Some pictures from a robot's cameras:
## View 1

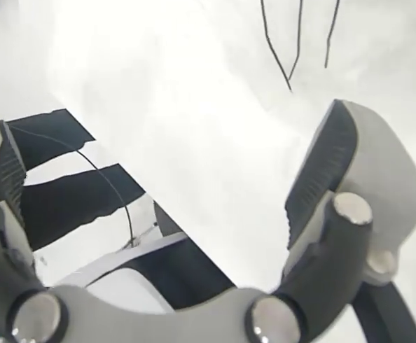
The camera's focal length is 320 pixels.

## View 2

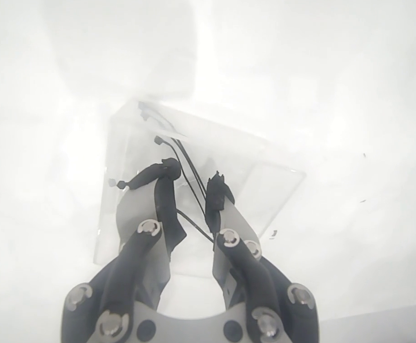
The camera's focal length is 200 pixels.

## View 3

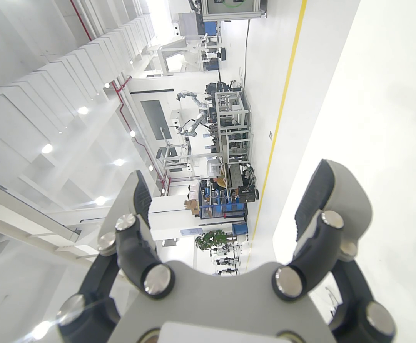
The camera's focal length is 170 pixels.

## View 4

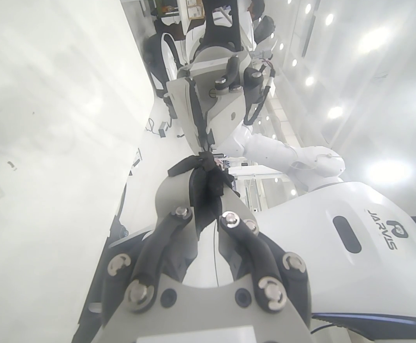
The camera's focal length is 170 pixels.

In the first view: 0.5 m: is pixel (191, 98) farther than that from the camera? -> nope
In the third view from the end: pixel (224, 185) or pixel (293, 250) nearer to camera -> pixel (224, 185)
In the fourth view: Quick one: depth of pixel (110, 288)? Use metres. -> 0.065 m
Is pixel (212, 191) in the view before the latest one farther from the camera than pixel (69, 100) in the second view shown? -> yep
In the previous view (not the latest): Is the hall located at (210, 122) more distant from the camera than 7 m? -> nope
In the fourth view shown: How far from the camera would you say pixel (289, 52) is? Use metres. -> 5.382 m
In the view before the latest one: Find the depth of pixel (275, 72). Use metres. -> 2.173 m
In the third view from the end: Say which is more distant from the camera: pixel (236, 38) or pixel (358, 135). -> pixel (358, 135)
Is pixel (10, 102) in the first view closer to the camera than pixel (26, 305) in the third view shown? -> yep
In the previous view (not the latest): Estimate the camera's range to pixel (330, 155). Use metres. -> 0.318 m
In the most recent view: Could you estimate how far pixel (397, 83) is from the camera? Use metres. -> 3.170 m
